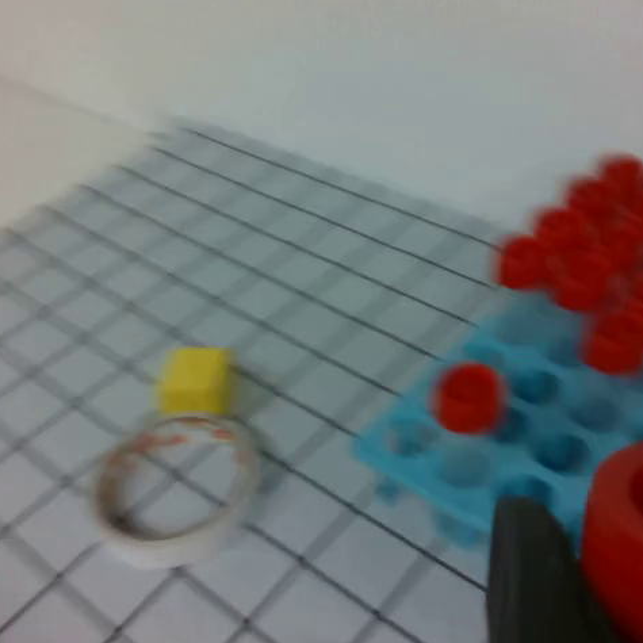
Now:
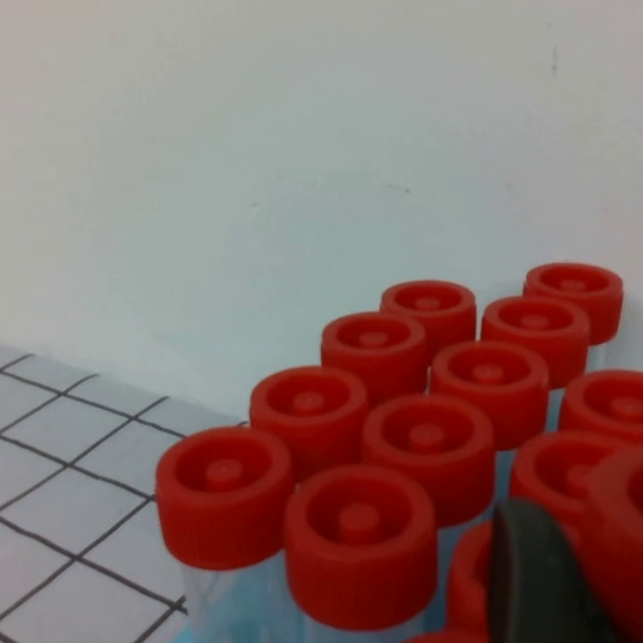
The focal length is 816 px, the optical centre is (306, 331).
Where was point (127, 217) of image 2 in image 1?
[428, 90]
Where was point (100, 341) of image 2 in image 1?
[396, 165]
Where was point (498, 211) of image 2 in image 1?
out of view
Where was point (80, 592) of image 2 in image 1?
[410, 311]
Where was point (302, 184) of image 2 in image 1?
[551, 80]
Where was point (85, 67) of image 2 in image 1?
out of view
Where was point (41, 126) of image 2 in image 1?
[375, 29]
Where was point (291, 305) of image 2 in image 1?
[533, 151]
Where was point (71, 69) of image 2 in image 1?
out of view
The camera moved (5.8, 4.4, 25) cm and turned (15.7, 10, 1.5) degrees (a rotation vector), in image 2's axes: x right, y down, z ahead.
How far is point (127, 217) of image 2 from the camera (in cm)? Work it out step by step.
In image 1: (428, 90)
Lens distortion: small
With the camera's turn undone = (428, 90) rotated by (-15.7, -10, -1.5) degrees = (279, 321)
Parallax in x = 279 - 127 = 152 px
Pixels from centre = 279 - 306 = -27 px
Depth = (focal length · move right - pixels from centre · move ahead) / parallax = (816 · 5.8 - (-27) · 25) / 152 = (4732.8 - (-675)) / 152 = 5407.8 / 152 = 35.6 cm
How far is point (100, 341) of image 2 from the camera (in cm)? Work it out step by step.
In image 1: (396, 165)
Lens distortion: small
With the camera's turn undone = (396, 165) rotated by (-15.7, -10, -1.5) degrees = (251, 391)
Parallax in x = 251 - 100 = 151 px
Pixels from centre = 251 - 306 = -55 px
Depth = (focal length · move right - pixels from centre · move ahead) / parallax = (816 · 5.8 - (-55) · 25) / 151 = (4732.8 - (-1375)) / 151 = 6107.8 / 151 = 40.4 cm
